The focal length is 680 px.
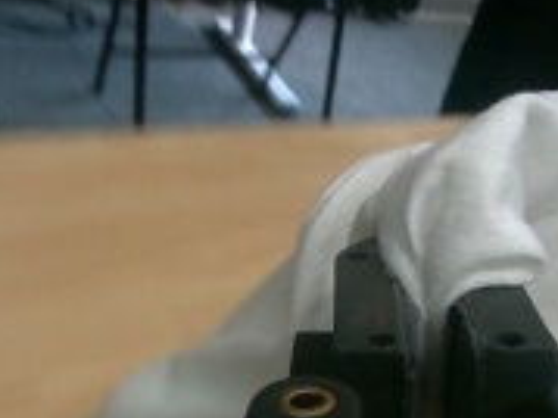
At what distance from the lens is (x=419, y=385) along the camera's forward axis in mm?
91

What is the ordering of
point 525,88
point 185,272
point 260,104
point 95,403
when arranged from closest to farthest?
1. point 95,403
2. point 185,272
3. point 525,88
4. point 260,104

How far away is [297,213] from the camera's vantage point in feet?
1.452

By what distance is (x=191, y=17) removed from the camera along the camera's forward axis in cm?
227.0

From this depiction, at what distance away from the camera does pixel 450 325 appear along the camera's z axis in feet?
0.290

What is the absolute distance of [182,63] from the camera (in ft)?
6.538

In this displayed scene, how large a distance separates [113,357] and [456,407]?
0.848ft

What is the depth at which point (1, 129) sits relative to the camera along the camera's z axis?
1.547 metres

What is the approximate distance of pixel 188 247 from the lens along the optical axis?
0.393 metres

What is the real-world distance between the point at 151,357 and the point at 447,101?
5.007ft

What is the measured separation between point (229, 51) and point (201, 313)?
71.81 inches

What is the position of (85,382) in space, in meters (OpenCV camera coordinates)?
(-0.085, 0.077, 0.304)

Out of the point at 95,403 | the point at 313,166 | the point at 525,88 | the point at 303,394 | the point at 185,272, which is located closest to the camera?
the point at 303,394

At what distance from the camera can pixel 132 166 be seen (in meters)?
0.449

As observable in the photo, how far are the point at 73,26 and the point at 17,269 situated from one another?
1814 mm

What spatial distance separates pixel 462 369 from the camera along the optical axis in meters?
0.081

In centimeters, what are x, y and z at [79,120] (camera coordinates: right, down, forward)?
(-45.2, -19.9, 164.1)

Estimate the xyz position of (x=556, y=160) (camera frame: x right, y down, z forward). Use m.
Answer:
(0.050, -0.009, 0.118)

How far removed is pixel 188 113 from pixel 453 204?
1704 mm

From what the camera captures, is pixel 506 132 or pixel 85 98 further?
pixel 85 98

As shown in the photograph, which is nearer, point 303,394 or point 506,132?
point 303,394

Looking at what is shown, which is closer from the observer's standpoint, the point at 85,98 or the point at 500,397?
the point at 500,397

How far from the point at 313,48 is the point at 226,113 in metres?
0.583
